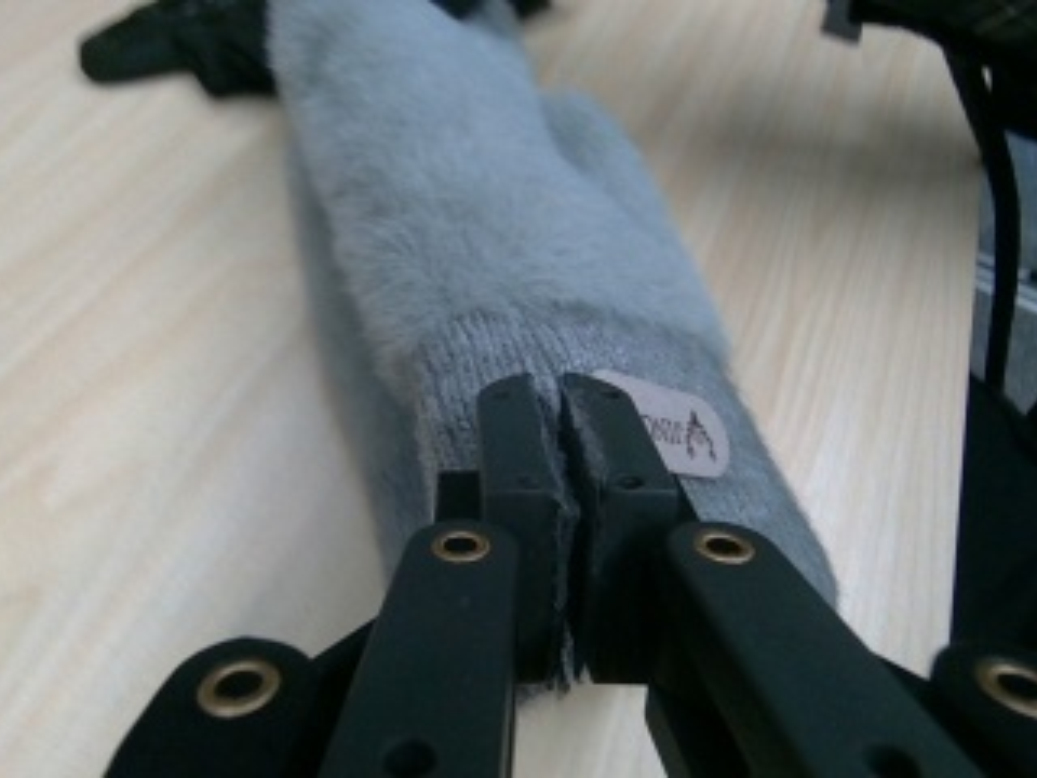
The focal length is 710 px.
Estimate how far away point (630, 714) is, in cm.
18.6
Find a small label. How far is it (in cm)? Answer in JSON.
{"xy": [675, 429], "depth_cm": 13.7}
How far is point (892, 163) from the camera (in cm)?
32.7
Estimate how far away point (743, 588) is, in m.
0.066
